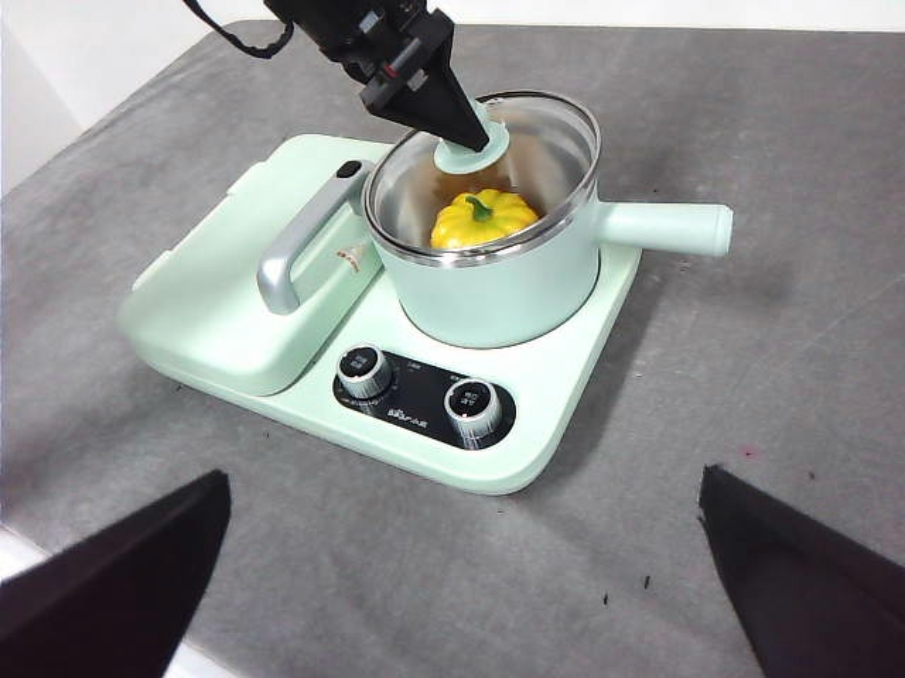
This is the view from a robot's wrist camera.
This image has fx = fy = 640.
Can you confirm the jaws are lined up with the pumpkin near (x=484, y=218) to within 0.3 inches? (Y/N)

N.

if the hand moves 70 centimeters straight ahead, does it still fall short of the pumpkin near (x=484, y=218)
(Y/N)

N.

